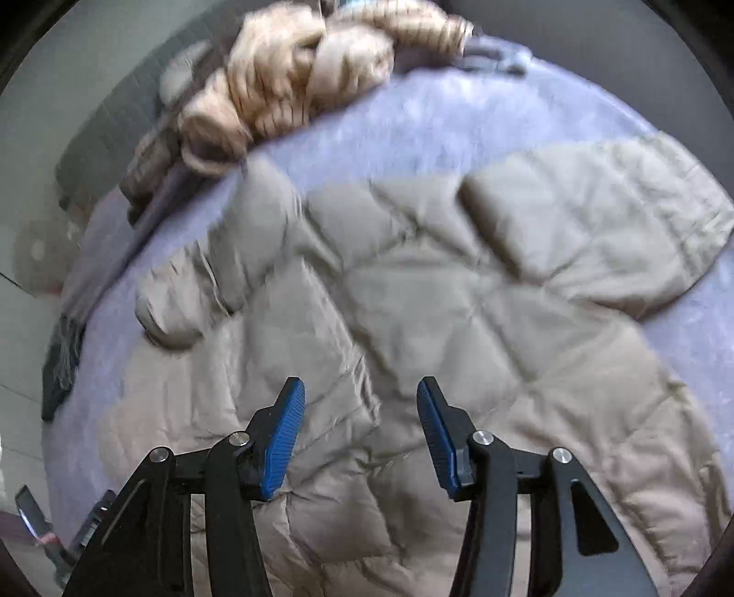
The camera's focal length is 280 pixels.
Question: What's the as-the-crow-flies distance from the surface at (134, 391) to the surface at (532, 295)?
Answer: Roughly 14.7 in.

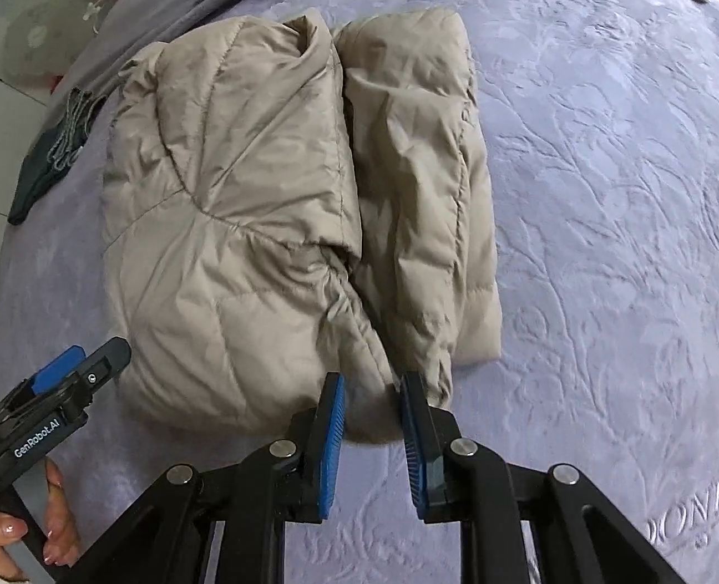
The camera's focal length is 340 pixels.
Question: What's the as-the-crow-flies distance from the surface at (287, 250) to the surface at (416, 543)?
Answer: Roughly 7.4 in.

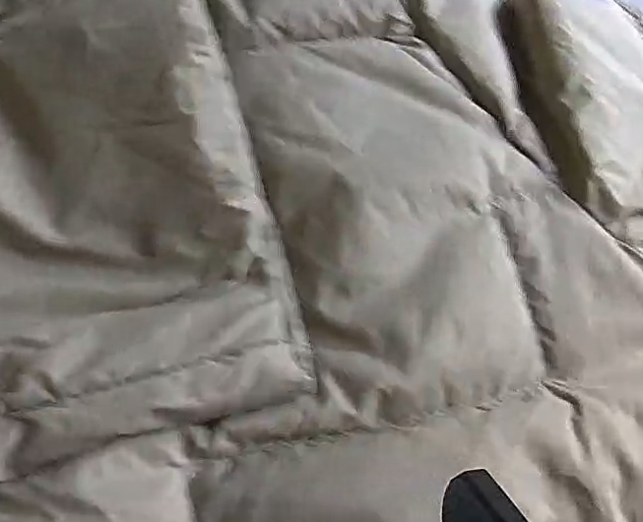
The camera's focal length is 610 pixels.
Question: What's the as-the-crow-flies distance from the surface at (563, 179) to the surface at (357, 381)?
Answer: Roughly 5.0 in.

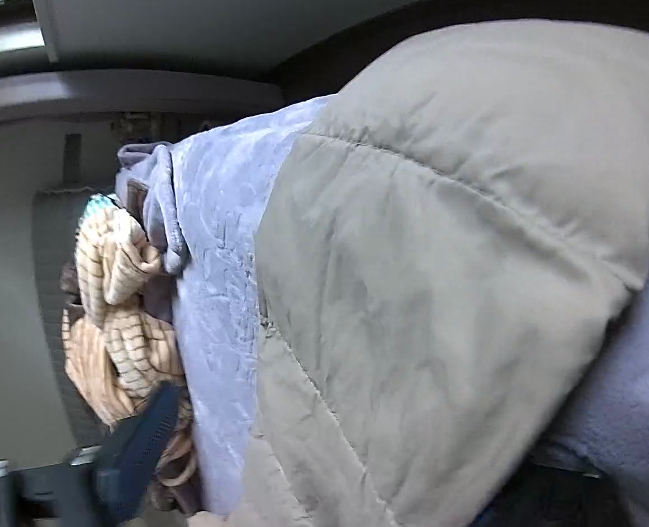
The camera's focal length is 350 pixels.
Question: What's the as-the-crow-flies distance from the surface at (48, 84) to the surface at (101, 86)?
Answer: Roughly 8.3 in.

